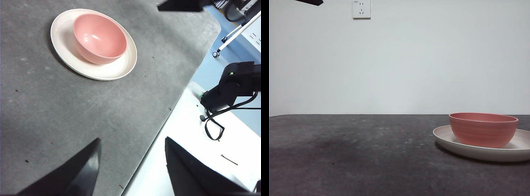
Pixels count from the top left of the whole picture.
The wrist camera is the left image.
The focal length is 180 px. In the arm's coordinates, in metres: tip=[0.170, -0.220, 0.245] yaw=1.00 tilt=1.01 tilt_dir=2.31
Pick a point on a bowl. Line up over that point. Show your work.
Bowl: pixel (100, 39)
Spot straight below the gripper: (79, 191)
Error right in the image: about -0.009 m, after correcting for the viewing angle (in raw pixels, the point is right of the landing spot)
Error up in the image: about 0.333 m
Image right, in the arm's axes = (cos(yaw), sin(yaw)) = (cos(1.00), sin(1.00)) = (0.540, 0.841)
Image up, in the arm's axes = (-sin(yaw), cos(yaw)) = (-0.841, 0.540)
Move = error right * image right + error up * image up = -0.009 * (0.540, 0.841) + 0.333 * (-0.841, 0.540) = (-0.285, 0.172) m
Target = tip + move = (0.170, -0.220) + (-0.285, 0.172) = (-0.115, -0.048) m
Distance to move = sqrt((-0.285)^2 + 0.172^2) = 0.333 m
Already lined up (within 0.02 m)? 0.333 >= 0.02, so no
